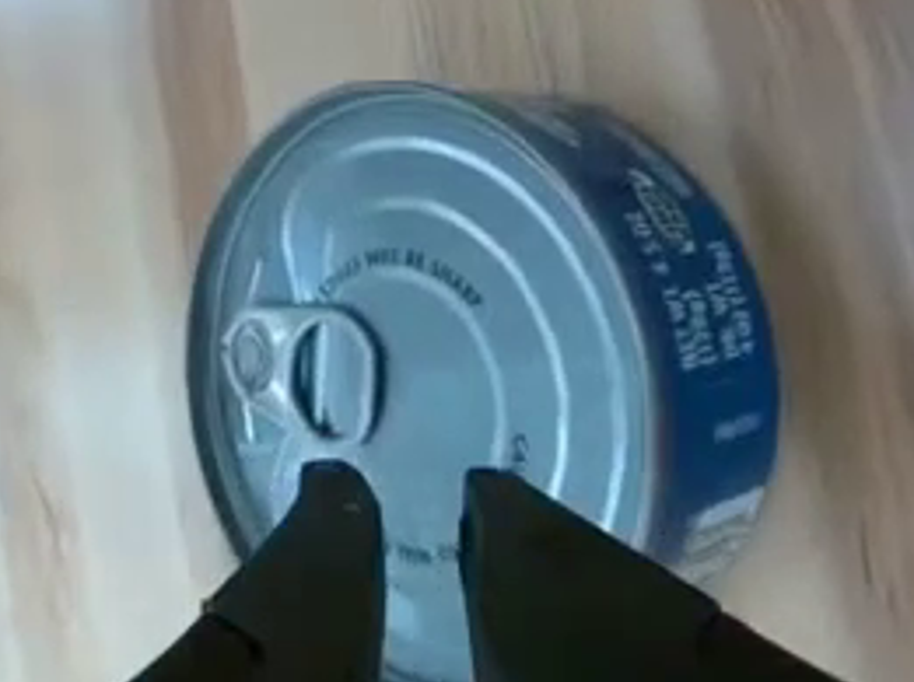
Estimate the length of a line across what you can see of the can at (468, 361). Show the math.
True size ≈ 8.4 cm
Endpoints: (214, 502), (726, 219)
Size in the image = sqrt((726 - 214)^2 + (502 - 219)^2) = 585 px
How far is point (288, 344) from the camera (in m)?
0.154
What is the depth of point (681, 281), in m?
0.129
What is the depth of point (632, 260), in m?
0.125
